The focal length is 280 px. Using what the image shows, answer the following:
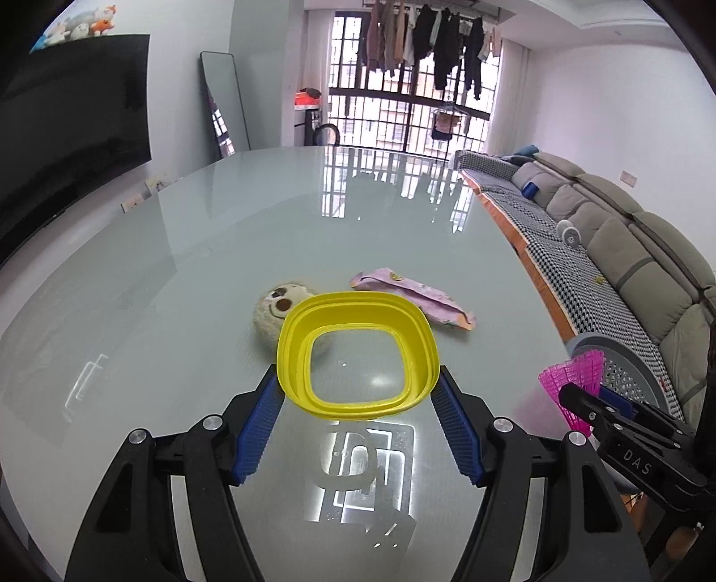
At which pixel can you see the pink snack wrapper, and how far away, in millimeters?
(427, 299), 264 millimeters

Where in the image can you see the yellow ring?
[357, 356]

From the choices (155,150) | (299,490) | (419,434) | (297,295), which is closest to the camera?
(299,490)

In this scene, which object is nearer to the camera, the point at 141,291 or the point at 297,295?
the point at 297,295

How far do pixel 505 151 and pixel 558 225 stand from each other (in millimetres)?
2345

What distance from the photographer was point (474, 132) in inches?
120.99

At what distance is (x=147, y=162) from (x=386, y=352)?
5.650 feet

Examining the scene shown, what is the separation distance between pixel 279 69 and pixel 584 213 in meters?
2.486

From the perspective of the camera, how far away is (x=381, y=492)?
14.6 centimetres

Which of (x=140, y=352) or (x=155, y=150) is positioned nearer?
(x=140, y=352)

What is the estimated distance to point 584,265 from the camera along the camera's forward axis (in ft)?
3.505

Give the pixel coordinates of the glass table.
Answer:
(224,251)

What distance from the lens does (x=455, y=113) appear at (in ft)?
8.290

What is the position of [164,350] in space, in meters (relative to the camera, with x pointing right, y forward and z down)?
(-0.183, 0.210, 0.049)

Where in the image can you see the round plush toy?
(280, 309)

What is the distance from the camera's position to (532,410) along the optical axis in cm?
19.4

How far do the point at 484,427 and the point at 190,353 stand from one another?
23.9 centimetres

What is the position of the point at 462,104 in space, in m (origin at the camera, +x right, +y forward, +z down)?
(1.405, 2.845, -2.642)

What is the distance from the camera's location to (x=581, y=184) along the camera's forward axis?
1.483m

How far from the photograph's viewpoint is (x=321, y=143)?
2896 mm

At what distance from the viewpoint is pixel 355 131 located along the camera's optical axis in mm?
3328
